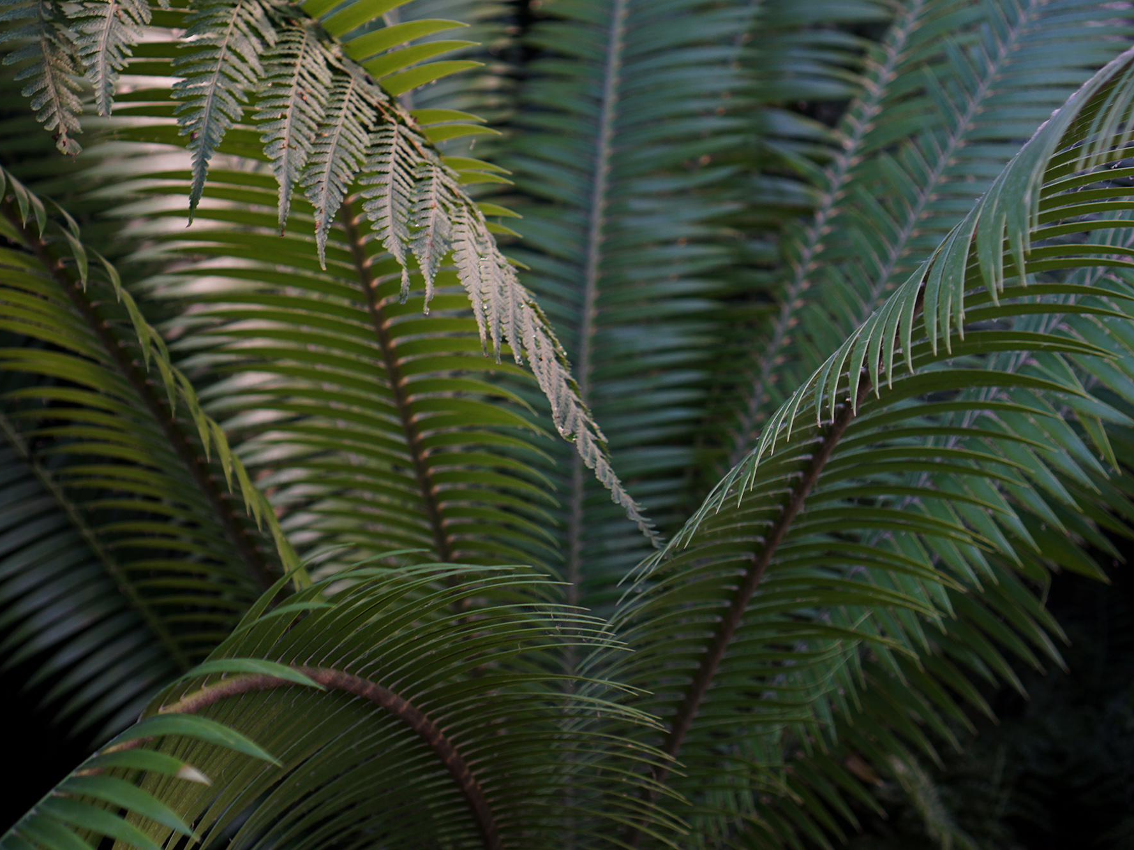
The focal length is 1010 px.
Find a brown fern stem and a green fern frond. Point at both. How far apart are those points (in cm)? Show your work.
Brown fern stem: pixel (750, 587), depth ≈ 71.8 cm
Green fern frond: pixel (371, 726), depth ≈ 62.8 cm
Offset in the image plane ≈ 26.0 cm
Depth offset = 71.8 − 62.8 = 9.0 cm
Total distance = √(offset in the image plane² + depth offset²) = √(26.0² + 9.0²) = 27.5 cm
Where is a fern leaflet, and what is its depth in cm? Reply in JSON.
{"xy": [291, 108], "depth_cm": 55.7}
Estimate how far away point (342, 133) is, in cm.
57.3
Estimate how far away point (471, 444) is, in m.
0.855
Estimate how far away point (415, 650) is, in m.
0.596
